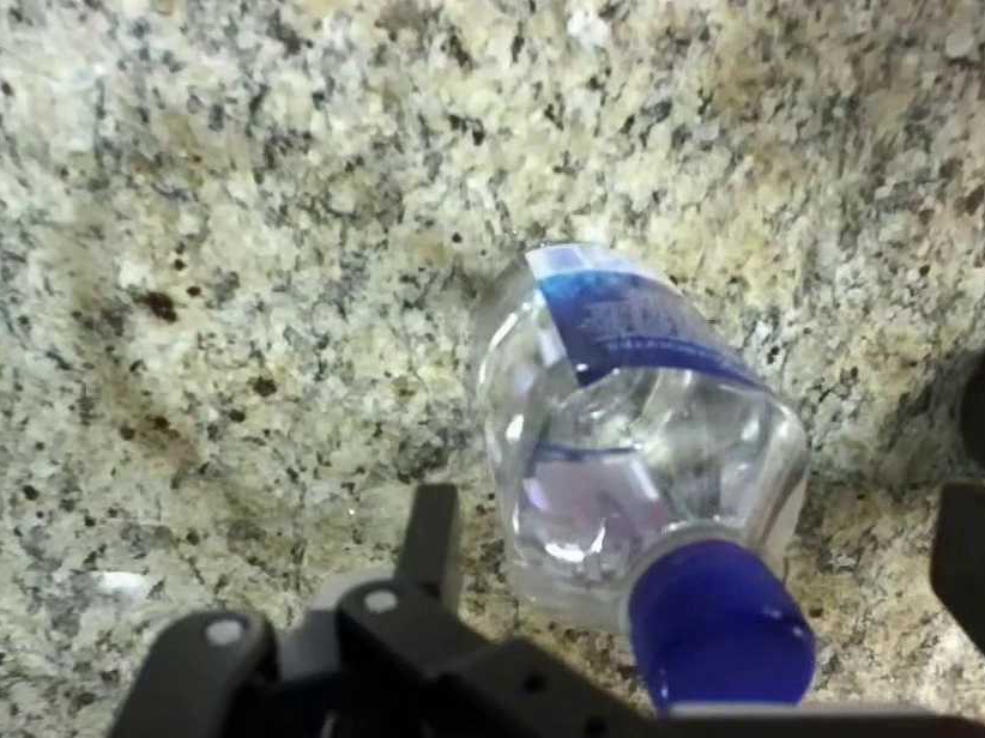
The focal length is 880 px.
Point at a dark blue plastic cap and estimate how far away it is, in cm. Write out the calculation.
Position in the image: (721, 636)
Edge pixels: (631, 629), (804, 619)
Size in pixels = √((804 − 631)² + (629 − 619)²) = 173 px
True size ≈ 3.0 cm
Depth = focal length × true size / size in pixels = 880 × 3.0 / 173 = 15.3 cm
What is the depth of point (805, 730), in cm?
9.4
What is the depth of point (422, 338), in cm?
30.2
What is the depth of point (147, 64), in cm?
25.6
